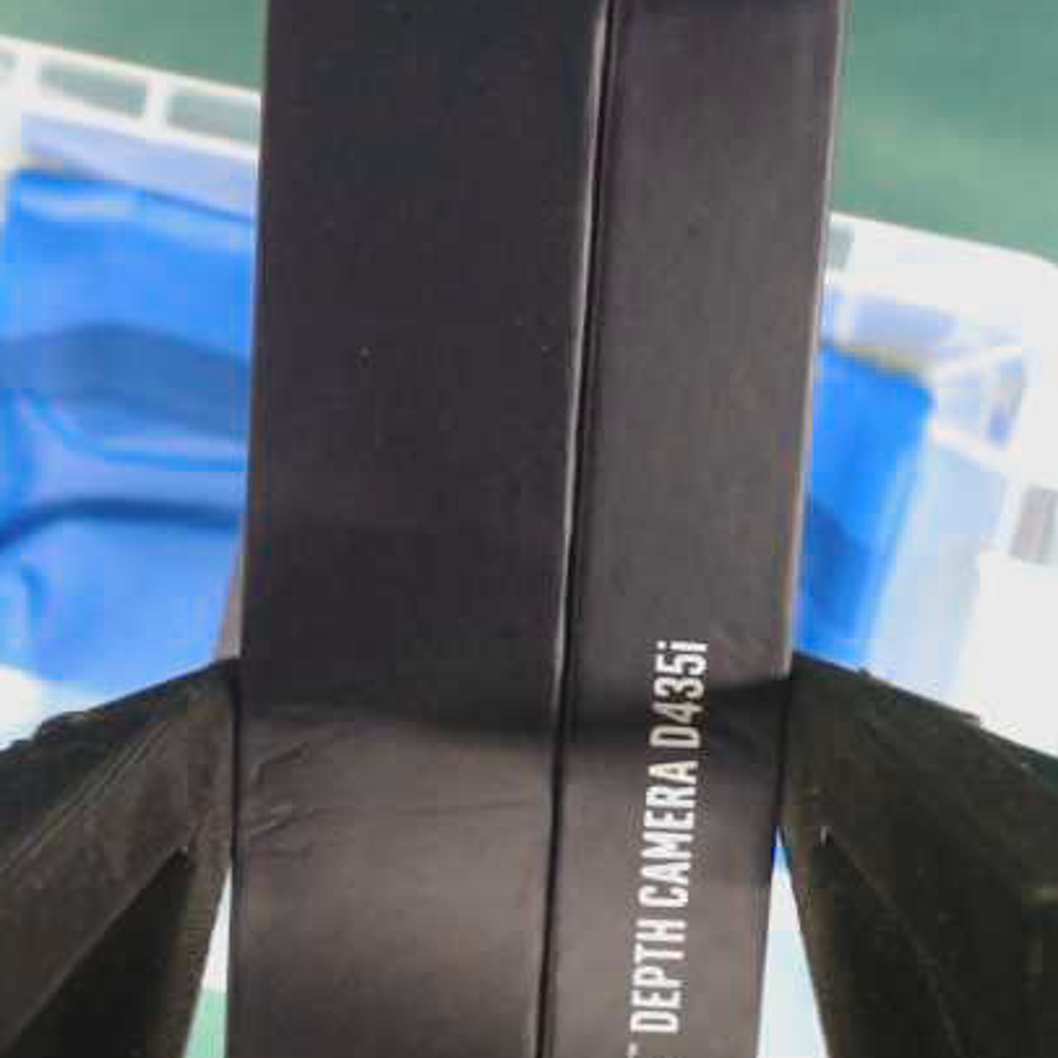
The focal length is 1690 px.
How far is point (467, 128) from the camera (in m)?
0.138
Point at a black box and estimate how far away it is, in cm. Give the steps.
Location: (540, 199)
Endpoints: (246, 576), (791, 601)
Size in the image = sqrt((791 - 246)^2 + (601 - 576)^2) = 546 px
Actual size: about 4.6 cm
Depth = focal length * actual size / size in the image = 1690 * 4.6 / 546 = 14.2 cm
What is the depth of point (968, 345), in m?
0.391
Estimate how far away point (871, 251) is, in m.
0.338
